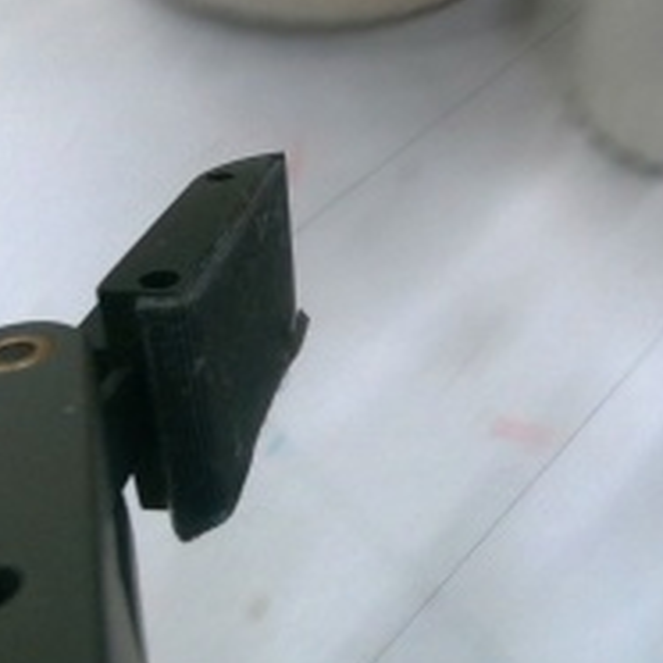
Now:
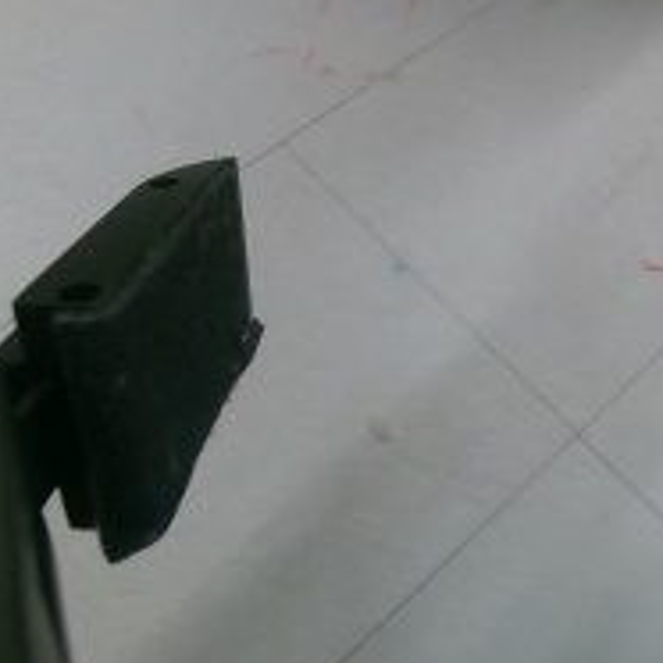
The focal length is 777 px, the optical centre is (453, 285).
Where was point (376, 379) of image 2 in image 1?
[257, 548]
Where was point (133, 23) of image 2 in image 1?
[41, 218]
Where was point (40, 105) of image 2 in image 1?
out of view
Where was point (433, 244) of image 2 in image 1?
[309, 414]
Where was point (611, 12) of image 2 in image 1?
[470, 177]
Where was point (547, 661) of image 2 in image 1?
out of view
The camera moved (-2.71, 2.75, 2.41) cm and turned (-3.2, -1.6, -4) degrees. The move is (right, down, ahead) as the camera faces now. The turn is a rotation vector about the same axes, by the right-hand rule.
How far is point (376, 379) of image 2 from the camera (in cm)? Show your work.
In image 1: (257, 548)
Lens distortion: small
With the camera's turn undone = (257, 548) rotated by (3.2, 1.6, 4) degrees = (267, 486)
Disparity in x = 267 - 376 = -109 px
Pixels from centre = 267 - 453 = -186 px
Depth = (focal length · move right - pixels from centre · move ahead) / disparity = (777 · (-2.71) - (-186) · 2.41) / (-109) = (-2105.67 - (-448.26)) / (-109) = -1657.41 / (-109) = 15.2 cm
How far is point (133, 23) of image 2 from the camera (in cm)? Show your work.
In image 1: (41, 218)
Lens distortion: small
With the camera's turn undone = (41, 218) rotated by (3.2, 1.6, 4) degrees = (73, 148)
Disparity in y = 148 - 23 = 125 px
Pixels from centre = 148 - 285 = -137 px
Depth = (focal length · move down - pixels from centre · move ahead) / disparity = (777 · 2.75 - (-137) · 2.41) / 125 = (2136.75 - (-330.17)) / 125 = 2466.92 / 125 = 19.7 cm
